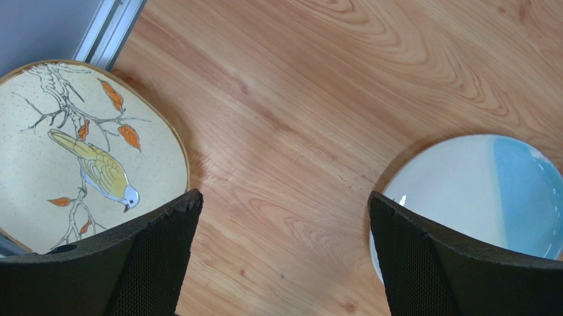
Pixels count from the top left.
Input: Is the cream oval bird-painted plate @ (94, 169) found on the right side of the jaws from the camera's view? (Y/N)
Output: N
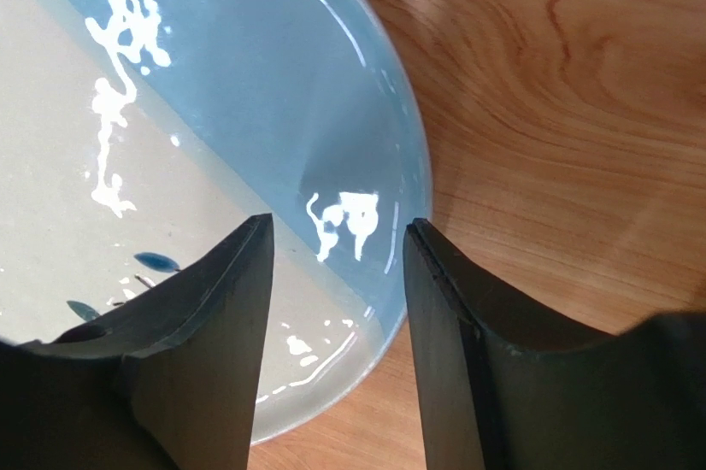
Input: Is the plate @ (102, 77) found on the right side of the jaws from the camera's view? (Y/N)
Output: N
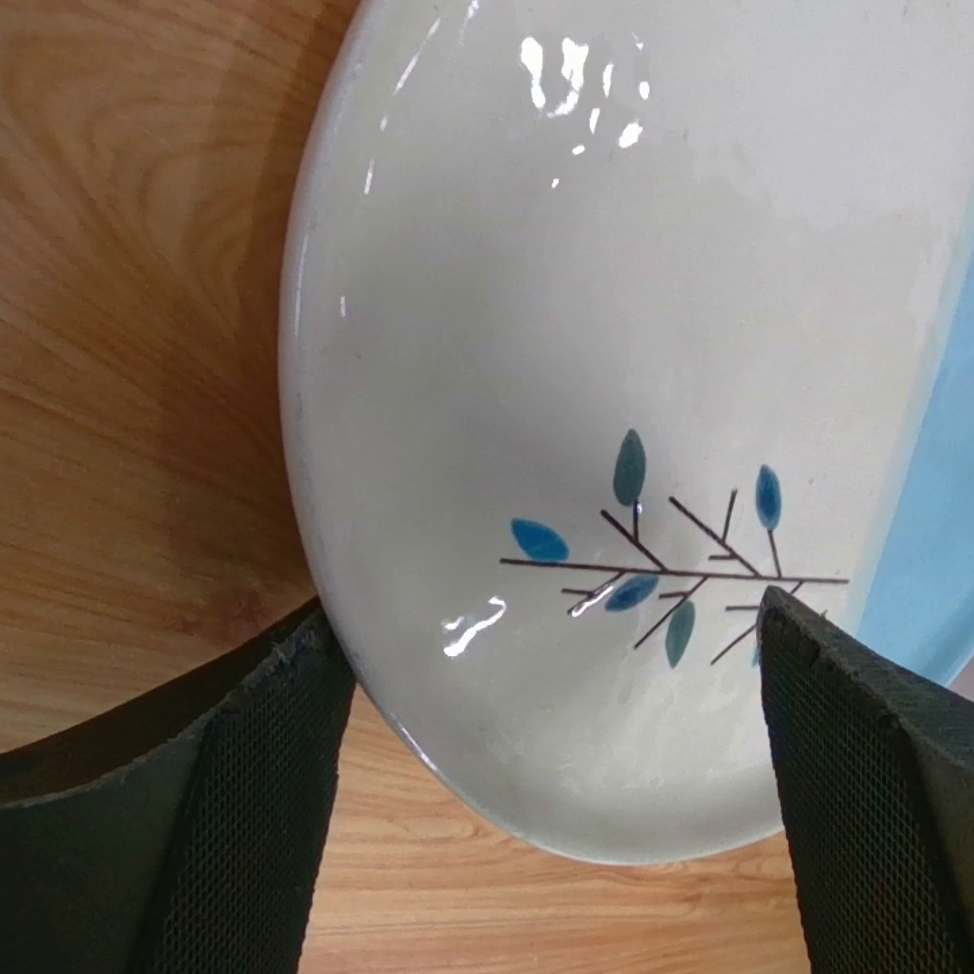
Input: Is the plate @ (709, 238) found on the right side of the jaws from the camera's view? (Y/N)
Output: Y
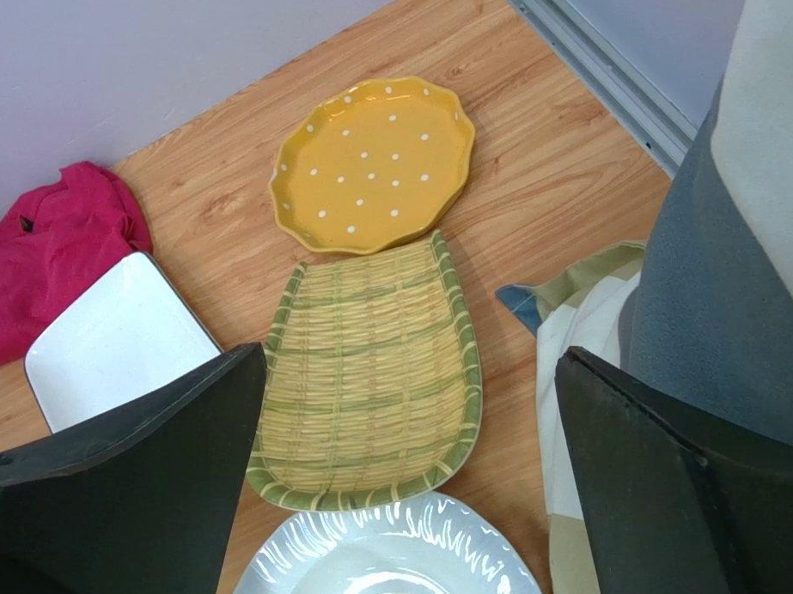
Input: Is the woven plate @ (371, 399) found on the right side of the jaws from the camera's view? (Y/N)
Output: N
